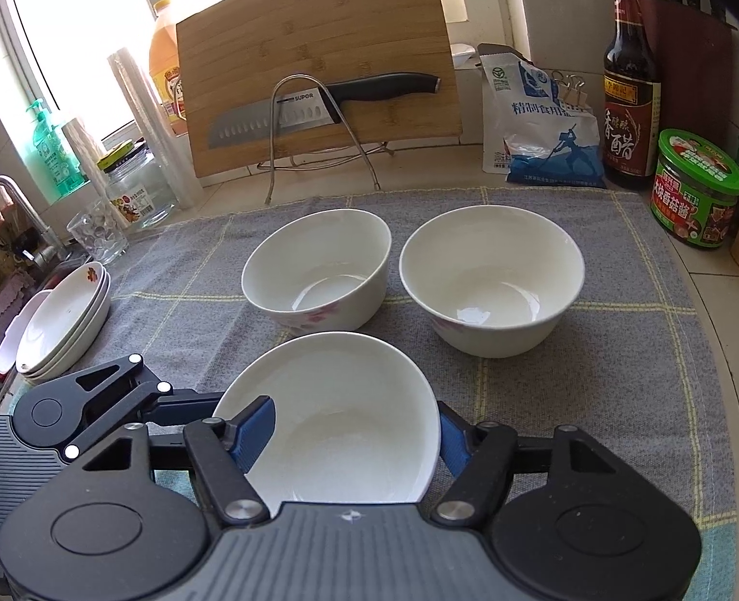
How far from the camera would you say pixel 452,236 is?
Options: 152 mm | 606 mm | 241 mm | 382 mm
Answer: 241 mm
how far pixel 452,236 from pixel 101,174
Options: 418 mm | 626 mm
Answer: 626 mm
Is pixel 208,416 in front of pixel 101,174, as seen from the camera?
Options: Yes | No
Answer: Yes
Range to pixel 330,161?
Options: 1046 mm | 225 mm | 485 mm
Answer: 485 mm
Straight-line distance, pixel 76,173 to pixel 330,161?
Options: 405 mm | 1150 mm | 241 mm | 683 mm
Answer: 683 mm
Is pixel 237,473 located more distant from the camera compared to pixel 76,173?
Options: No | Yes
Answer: No
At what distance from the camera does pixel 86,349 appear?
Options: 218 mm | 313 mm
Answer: 313 mm
